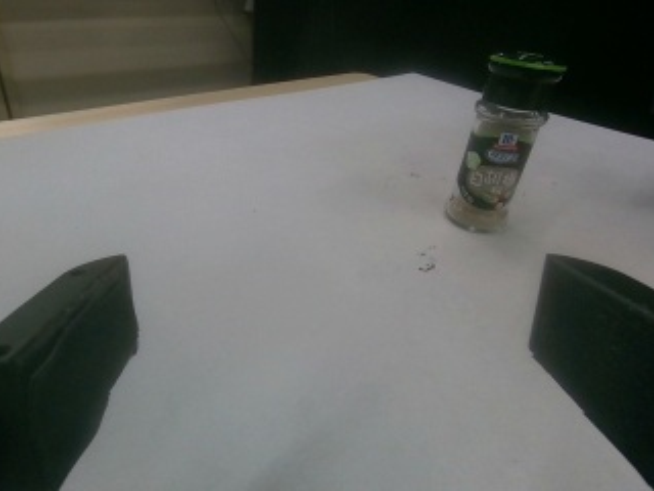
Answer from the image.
**From where this photo was taken, how far away is the jar at (x=501, y=144) (millimeters)?**
Approximately 278 mm

**Tell me the distance from the viewpoint to the surface at (x=540, y=152). Measure in millimeters.**
Approximately 462 mm

**Estimate the camera's range to the surface at (x=364, y=134). Measure in millimeters.**
Approximately 439 mm

**Range to the surface at (x=358, y=105) (millimeters)?**
Approximately 517 mm

**How far is the surface at (x=516, y=385) from me, looking through this camera (millimeters)?**
Approximately 201 mm

**What's the range from the camera to the surface at (x=544, y=381) (millimeters)?**
Approximately 206 mm

